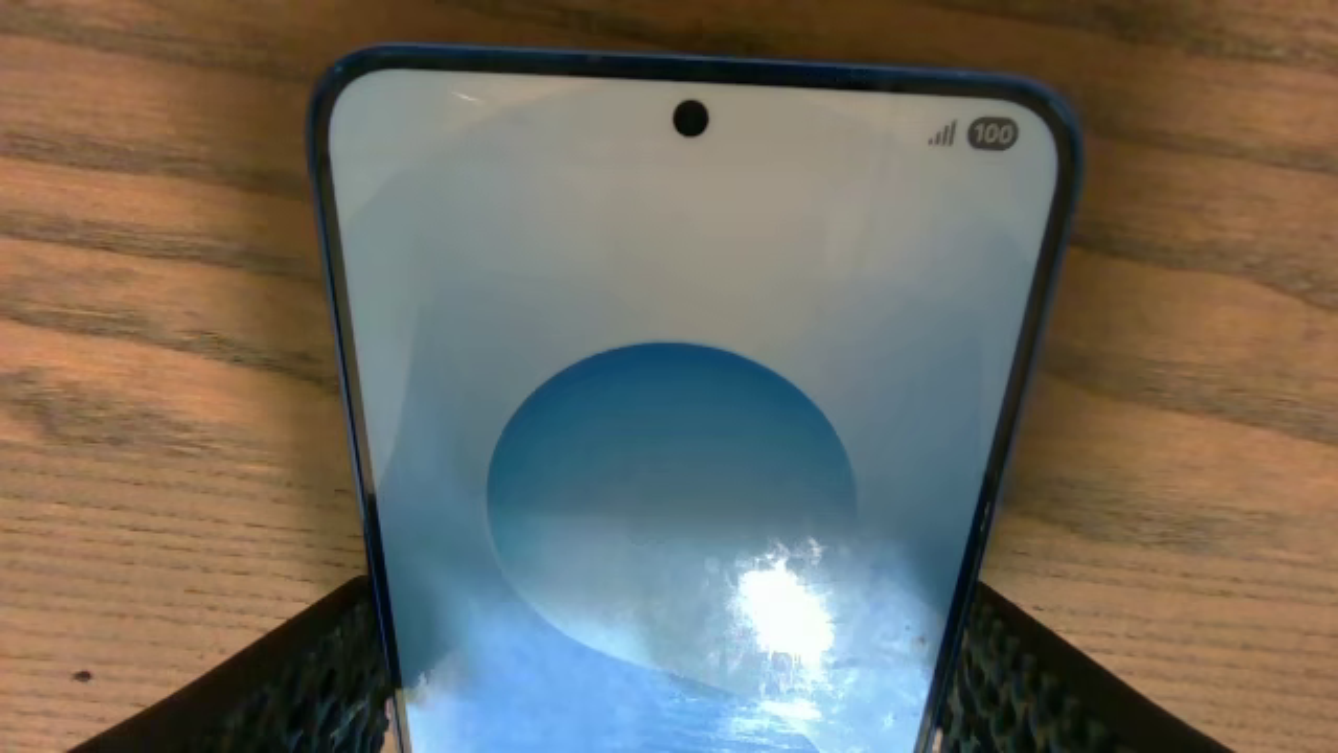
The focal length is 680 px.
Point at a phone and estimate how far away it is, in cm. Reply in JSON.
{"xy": [690, 262], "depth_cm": 7.2}
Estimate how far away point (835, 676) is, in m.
0.092
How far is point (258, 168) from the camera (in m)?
0.075
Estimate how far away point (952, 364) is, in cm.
7.6
